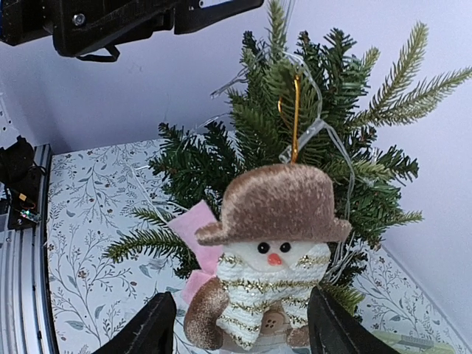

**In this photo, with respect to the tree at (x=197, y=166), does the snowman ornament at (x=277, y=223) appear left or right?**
right

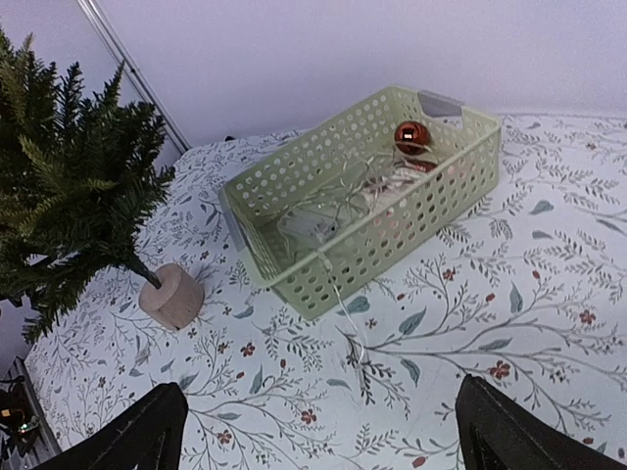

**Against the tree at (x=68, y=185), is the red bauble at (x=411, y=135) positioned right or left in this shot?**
right

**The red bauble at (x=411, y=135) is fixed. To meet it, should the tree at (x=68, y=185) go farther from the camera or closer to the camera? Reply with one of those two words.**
farther

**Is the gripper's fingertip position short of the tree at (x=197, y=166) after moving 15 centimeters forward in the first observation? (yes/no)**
No.

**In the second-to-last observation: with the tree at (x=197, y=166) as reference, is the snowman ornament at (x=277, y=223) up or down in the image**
down

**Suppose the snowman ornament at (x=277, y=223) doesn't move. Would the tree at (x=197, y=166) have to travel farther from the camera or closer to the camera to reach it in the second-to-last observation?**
closer

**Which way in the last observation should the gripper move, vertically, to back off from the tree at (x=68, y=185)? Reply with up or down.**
down

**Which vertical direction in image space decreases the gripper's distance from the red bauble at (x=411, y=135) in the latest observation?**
up

